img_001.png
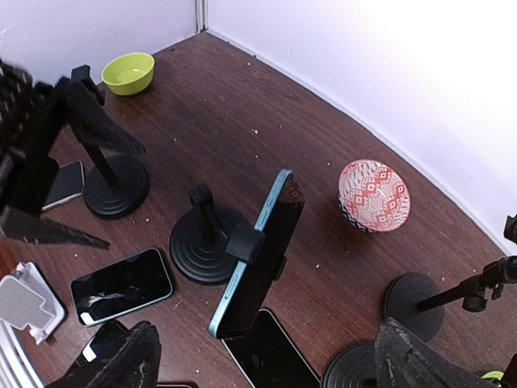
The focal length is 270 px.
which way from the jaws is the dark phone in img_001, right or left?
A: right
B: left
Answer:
B
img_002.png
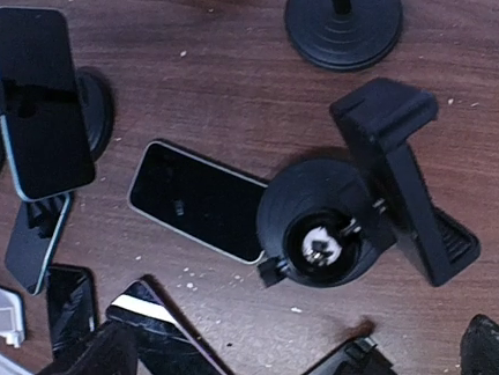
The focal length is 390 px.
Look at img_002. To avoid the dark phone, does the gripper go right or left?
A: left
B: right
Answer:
B
